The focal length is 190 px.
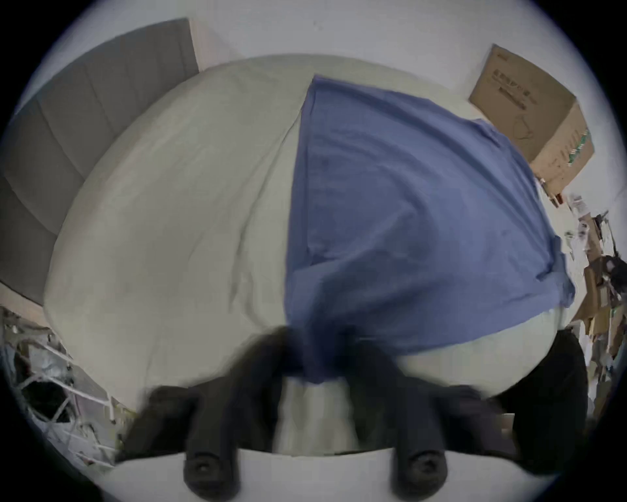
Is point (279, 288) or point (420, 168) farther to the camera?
point (420, 168)

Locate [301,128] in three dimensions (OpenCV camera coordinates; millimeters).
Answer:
(-16, -157, 202)

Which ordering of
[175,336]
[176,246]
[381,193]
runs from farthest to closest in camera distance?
1. [381,193]
2. [176,246]
3. [175,336]

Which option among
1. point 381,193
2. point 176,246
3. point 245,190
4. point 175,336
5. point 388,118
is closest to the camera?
point 175,336

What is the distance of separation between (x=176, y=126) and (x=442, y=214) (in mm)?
443

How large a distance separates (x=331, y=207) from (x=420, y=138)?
216 mm

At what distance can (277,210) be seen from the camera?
0.488 feet

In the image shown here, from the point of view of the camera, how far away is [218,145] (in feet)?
0.609

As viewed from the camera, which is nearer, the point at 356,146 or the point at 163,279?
the point at 163,279

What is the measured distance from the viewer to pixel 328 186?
0.184m

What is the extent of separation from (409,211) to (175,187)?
258 millimetres

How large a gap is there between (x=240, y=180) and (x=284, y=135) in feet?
0.281

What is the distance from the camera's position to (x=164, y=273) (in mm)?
121

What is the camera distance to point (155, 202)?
5.92 inches

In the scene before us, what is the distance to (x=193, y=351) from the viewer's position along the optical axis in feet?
0.332

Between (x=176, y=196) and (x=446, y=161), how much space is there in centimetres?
36.6

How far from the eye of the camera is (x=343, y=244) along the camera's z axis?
0.160 meters

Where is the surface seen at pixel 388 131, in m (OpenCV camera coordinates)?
(0.112, -0.181, 0.228)

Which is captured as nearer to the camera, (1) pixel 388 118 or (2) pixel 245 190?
(2) pixel 245 190

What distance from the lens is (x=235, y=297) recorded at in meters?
0.119

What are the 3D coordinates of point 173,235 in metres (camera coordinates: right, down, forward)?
(-0.125, -0.014, 0.135)

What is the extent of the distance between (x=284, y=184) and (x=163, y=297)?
0.469 ft

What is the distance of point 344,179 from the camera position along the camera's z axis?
0.189 m
